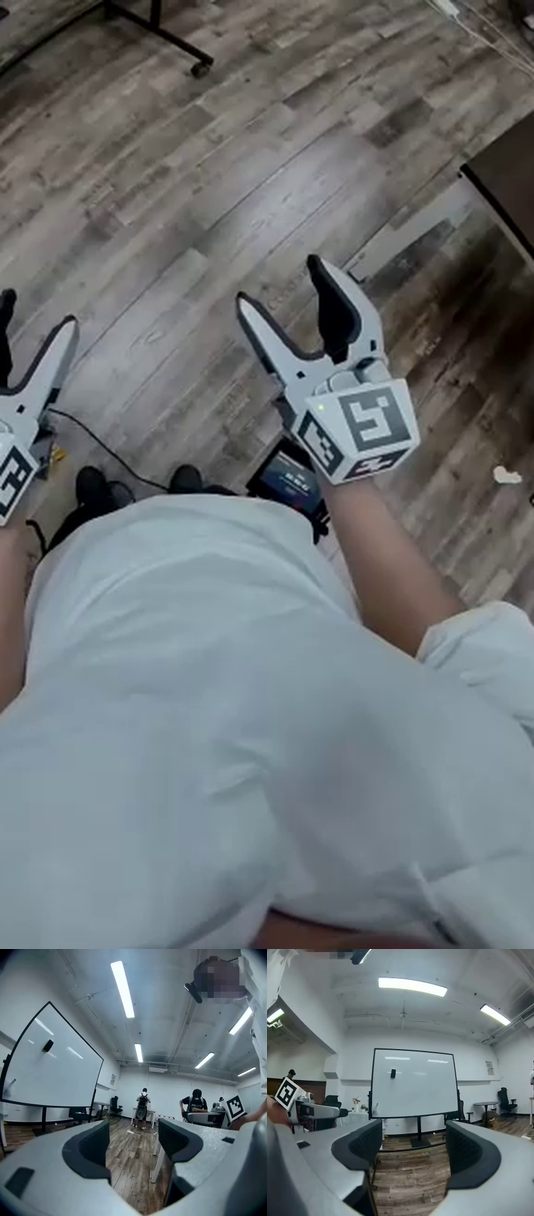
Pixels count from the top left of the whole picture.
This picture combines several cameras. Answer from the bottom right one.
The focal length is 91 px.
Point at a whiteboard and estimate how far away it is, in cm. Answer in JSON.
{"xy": [413, 1082], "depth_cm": 124.5}
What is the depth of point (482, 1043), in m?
3.37
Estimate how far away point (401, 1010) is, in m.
2.34
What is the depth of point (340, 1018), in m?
1.99
